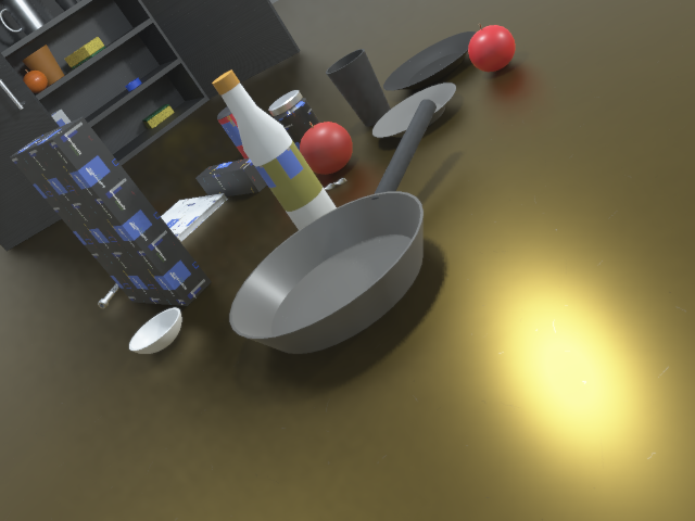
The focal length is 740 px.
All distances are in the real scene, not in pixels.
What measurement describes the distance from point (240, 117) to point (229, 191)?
0.42 meters

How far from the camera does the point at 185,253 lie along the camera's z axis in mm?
1028

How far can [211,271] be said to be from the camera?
1.09 m

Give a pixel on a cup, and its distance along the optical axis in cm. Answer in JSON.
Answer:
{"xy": [359, 86], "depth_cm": 120.4}

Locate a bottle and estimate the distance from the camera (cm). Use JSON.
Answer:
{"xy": [275, 155], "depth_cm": 94.7}

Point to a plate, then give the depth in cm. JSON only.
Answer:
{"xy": [430, 63], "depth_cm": 134.3}

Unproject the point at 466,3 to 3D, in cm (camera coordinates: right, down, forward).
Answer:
(25.3, -54.7, 158.2)

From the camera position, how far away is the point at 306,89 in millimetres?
1753

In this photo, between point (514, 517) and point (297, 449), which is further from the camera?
point (297, 449)

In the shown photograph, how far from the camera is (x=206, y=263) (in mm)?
1134

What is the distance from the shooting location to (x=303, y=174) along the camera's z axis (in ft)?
3.18

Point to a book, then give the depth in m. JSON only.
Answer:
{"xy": [191, 214], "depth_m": 1.359}

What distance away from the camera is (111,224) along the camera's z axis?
3.256 feet

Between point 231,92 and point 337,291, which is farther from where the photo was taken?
point 231,92

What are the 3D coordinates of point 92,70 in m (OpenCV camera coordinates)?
(-0.838, -0.627, 2.445)

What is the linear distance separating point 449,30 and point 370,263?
0.82 m

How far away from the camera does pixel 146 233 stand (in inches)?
39.06

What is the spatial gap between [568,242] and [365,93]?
2.085ft

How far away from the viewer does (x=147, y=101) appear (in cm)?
254.5

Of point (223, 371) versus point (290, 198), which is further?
point (290, 198)

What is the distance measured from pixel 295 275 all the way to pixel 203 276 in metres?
0.21
